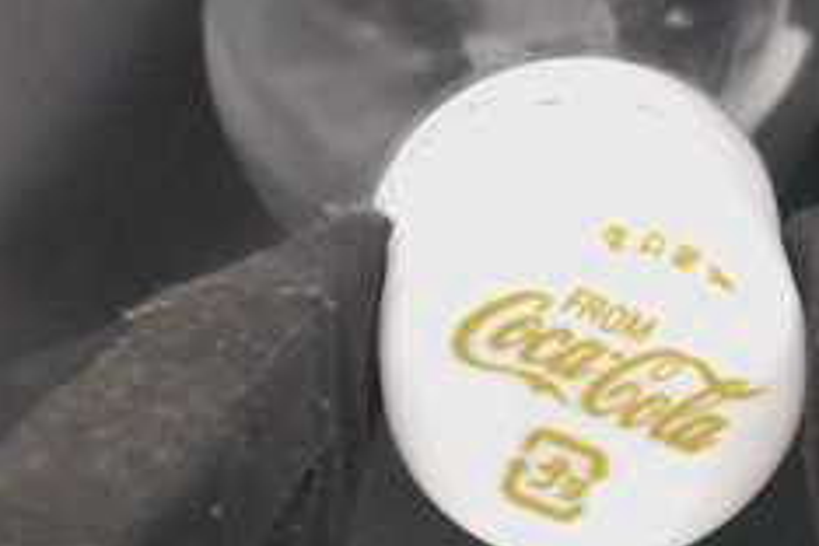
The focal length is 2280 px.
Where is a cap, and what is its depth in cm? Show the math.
Position in the image: (589, 309)
Edges: (379, 333), (797, 291)
Apparent size = √((797 − 379)² + (333 − 291)²) = 420 px
Real size ≈ 2.8 cm
Distance from the camera = focal length × real size / apparent size = 2280 × 2.8 / 420 = 15.2 cm
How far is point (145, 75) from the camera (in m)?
0.34
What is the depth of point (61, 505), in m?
0.10
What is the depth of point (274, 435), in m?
0.12
